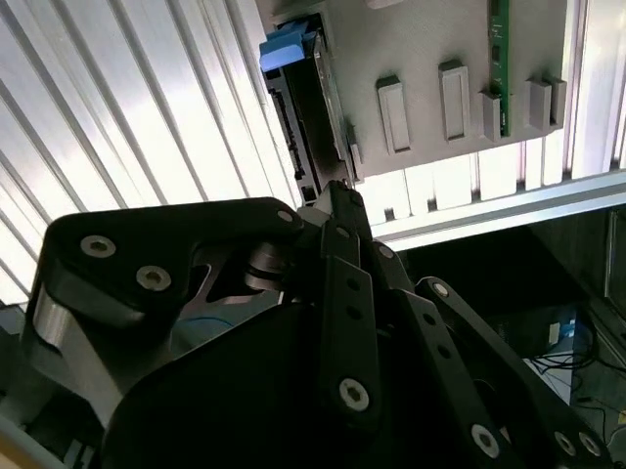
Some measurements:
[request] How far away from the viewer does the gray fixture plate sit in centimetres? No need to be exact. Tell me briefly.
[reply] 28 cm, roughly.
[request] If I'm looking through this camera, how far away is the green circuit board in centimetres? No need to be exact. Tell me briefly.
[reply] About 26 cm from the camera.
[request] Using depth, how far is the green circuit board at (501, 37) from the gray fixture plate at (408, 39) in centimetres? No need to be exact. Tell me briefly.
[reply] roughly 6 cm
